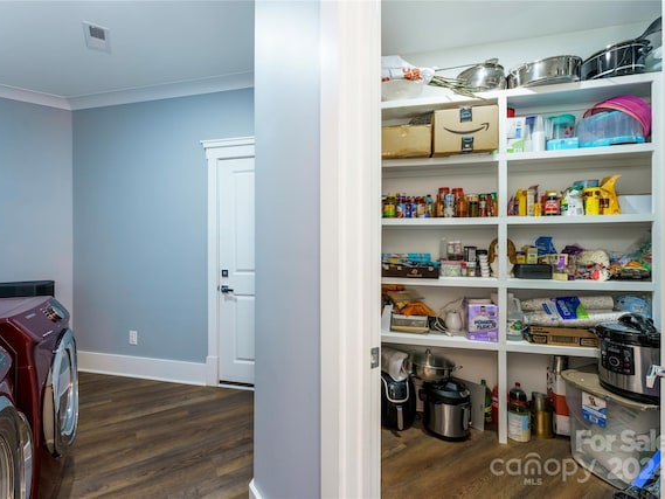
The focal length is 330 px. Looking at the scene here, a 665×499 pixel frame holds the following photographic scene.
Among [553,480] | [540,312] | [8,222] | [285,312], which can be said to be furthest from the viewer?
[8,222]

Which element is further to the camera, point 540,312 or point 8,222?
point 8,222

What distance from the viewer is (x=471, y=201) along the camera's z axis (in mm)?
2190

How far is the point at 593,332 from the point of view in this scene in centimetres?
197

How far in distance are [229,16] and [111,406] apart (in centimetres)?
284

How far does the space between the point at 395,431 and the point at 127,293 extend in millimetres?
2570

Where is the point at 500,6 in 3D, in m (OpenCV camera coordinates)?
(0.96, -1.40, 1.93)

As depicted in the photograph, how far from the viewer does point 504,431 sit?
6.70 feet

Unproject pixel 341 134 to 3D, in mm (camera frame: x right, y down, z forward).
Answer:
(23, -301, 868)

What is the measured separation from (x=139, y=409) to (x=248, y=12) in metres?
2.80

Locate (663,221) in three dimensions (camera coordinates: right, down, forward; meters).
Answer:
(0.97, -0.08, 1.00)

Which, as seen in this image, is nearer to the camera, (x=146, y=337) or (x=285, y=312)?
(x=285, y=312)

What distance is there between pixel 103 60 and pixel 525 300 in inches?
138

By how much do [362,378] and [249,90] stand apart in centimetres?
261

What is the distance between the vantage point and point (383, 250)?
2.54m

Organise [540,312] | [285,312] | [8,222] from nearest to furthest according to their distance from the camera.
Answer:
1. [285,312]
2. [540,312]
3. [8,222]

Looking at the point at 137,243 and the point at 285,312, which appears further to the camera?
the point at 137,243

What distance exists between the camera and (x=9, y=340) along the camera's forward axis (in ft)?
4.31

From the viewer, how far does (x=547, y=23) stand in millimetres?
2076

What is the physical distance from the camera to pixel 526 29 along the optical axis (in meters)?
2.14

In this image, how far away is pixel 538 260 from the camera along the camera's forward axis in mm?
2138

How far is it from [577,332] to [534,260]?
1.56ft

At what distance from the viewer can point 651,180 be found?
200 centimetres
